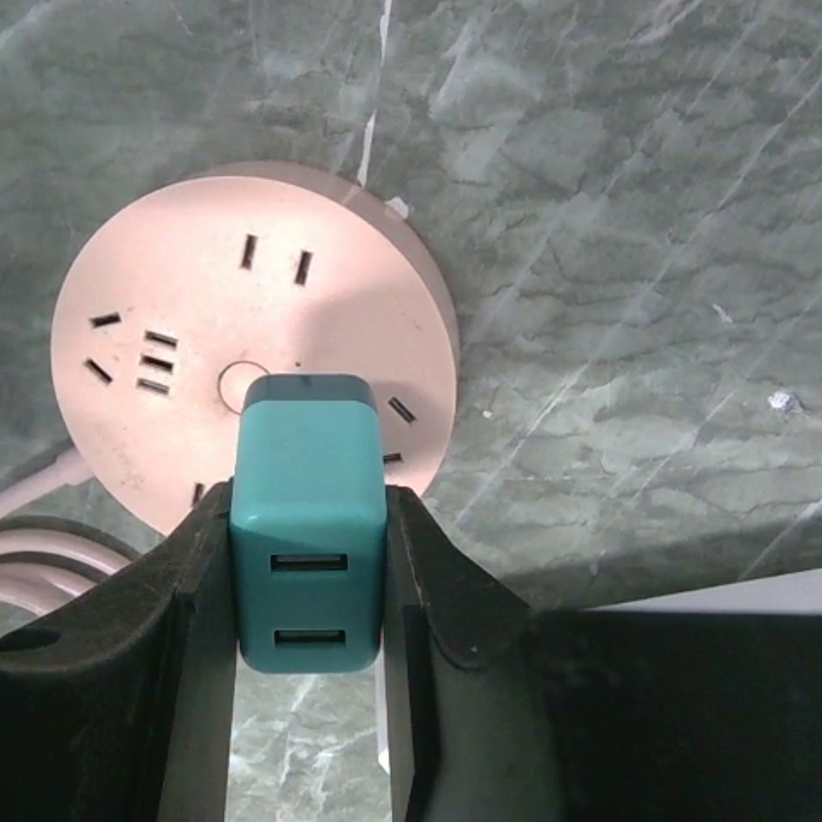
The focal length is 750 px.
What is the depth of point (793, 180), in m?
0.172
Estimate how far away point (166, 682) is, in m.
0.071
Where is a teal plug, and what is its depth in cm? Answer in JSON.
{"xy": [309, 497], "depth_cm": 12.1}
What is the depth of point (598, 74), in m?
0.169
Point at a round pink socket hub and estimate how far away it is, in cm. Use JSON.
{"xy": [254, 274], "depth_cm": 16.8}
